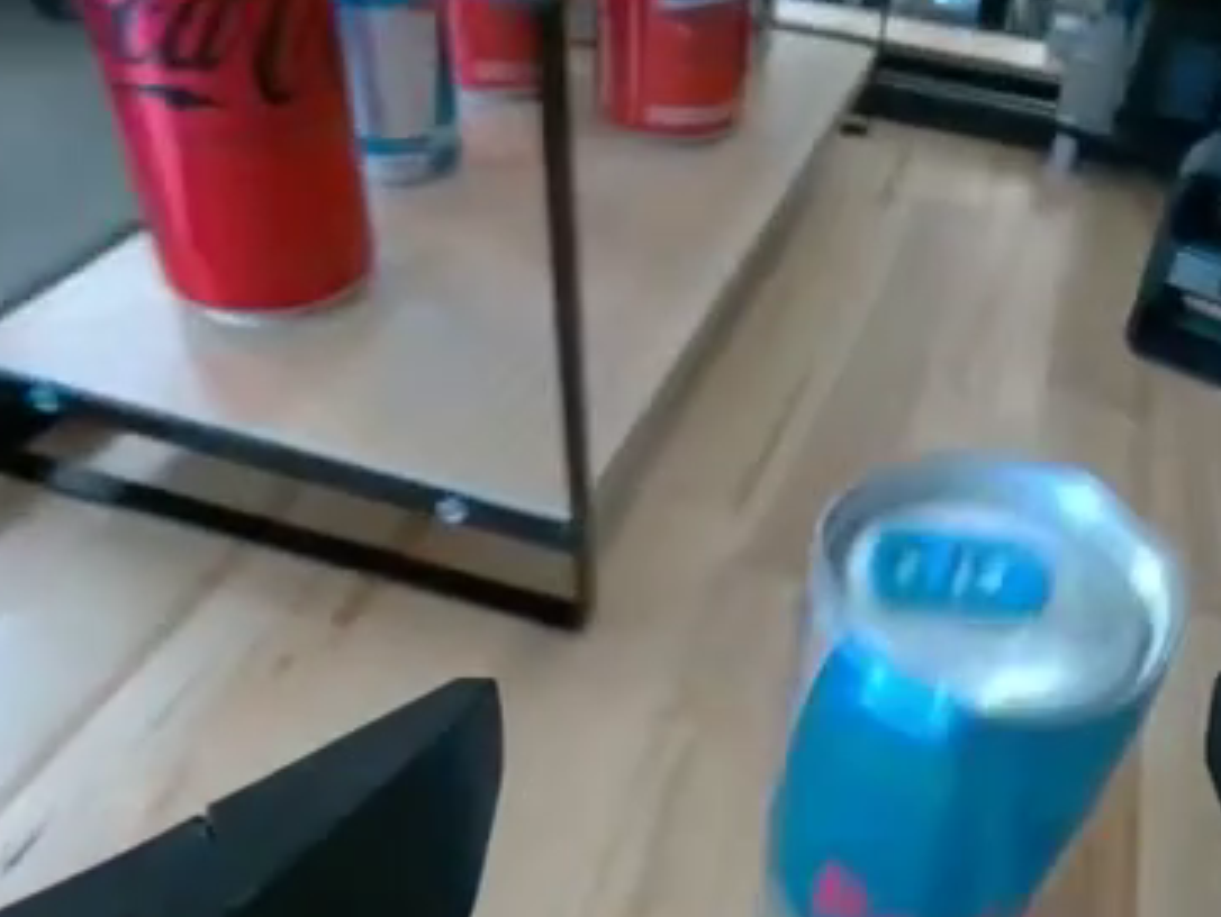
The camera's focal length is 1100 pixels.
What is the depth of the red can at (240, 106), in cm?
29.7
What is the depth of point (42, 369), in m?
0.313
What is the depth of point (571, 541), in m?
0.290
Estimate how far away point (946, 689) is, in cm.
13.5
